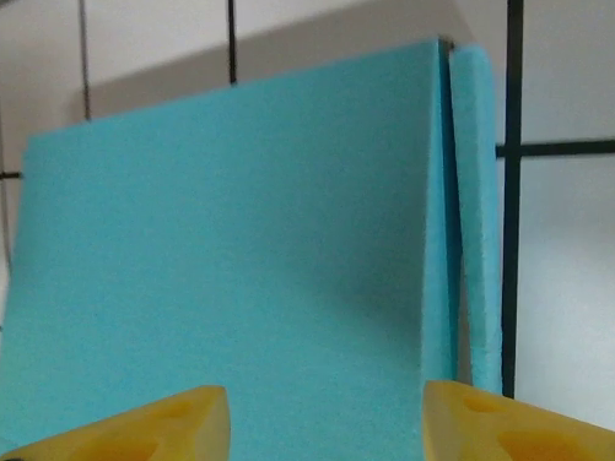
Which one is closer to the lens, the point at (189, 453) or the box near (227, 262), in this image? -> the point at (189, 453)
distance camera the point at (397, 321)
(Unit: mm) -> 109 mm
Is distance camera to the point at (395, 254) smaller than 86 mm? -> no
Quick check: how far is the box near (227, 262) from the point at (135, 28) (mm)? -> 130 mm
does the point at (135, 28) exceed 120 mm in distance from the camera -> yes
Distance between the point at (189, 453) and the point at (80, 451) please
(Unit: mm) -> 15 mm
